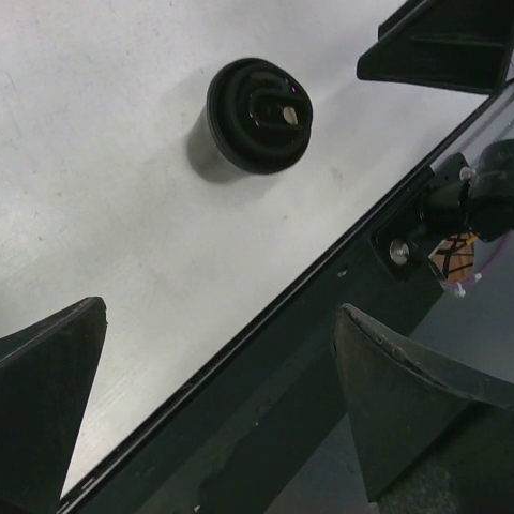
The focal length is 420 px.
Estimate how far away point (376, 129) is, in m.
0.500
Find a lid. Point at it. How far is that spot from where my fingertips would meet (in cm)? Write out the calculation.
Where the fingertips would meet: pixel (218, 310), depth ≈ 14.9 cm
Lid: pixel (259, 109), depth ≈ 31.0 cm
Forward = object depth - fingertip depth = 31.0 - 14.9 = 16.1 cm
Right of the fingertips ≈ 2.5 cm
Down from the fingertips ≈ -12.9 cm
Total distance = √(forward² + right² + down²) = √(16.1² + 2.5² + (-12.9)²) = 20.8 cm
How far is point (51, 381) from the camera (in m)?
0.107
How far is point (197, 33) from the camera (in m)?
0.411
